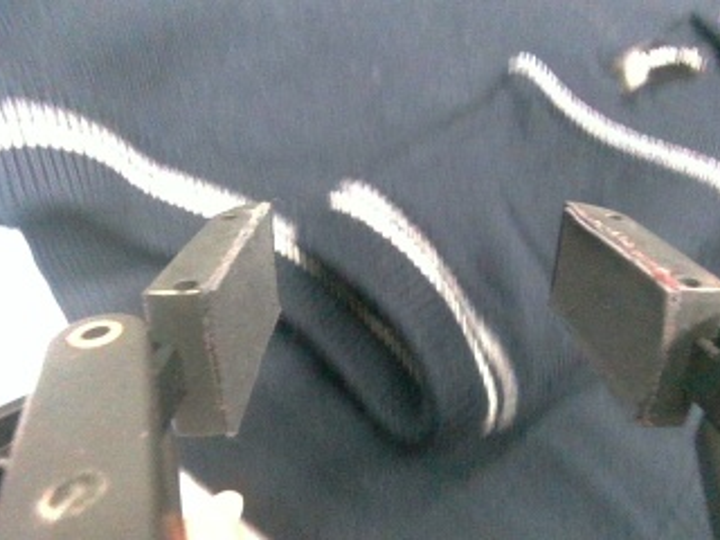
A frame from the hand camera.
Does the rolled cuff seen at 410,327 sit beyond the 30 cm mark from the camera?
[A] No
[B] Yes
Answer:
[A]
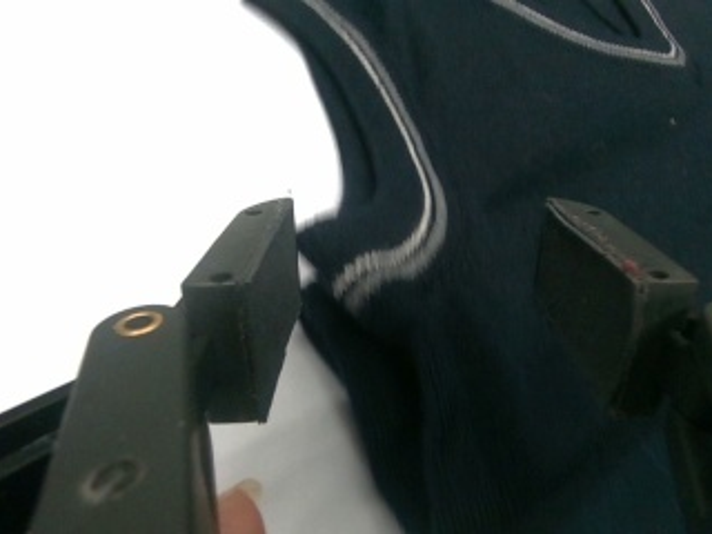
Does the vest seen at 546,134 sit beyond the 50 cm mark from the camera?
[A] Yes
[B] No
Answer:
[B]
